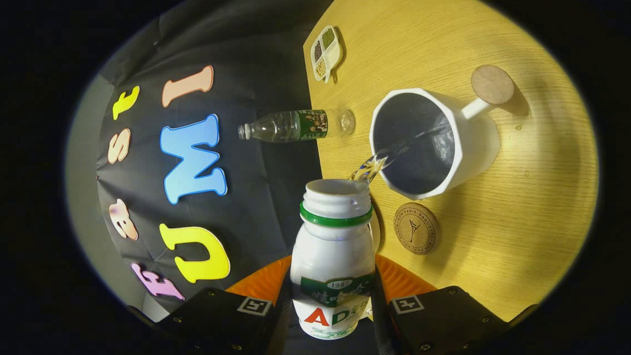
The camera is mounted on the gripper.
How far into the scene is the round coaster seen at (x=416, y=228), counting from the camera (centimeters)? Roughly is fine. Write numbers in words.
=> twenty-four centimetres
Could you estimate how far the white juice bottle seen at (x=334, y=259) is from the camera (centimeters)? Roughly is fine. Write numbers in words.
=> nine centimetres
Point (x=328, y=259) further away than point (x=252, y=205)? (yes/no)
=> no
Note to self: check how much farther point (x=255, y=246) is from the camera than point (x=357, y=198). (Unit: centimeters) Roughly is fine. Write numbers in words.
=> fifty-four centimetres
Say whether point (x=301, y=164) is located less than 40 centimetres from the camera that shot this. (yes/no)
=> no
depth of point (x=236, y=90)
(Unit: centimeters) Roughly is fine. Write numbers in words.
=> sixty-four centimetres
Give me the direct distance from the round coaster seen at (x=416, y=228) to the white juice bottle seen at (x=334, y=259). (Unit: centimeters) Roughly is fine. Write numbers in words.
=> twenty-one centimetres
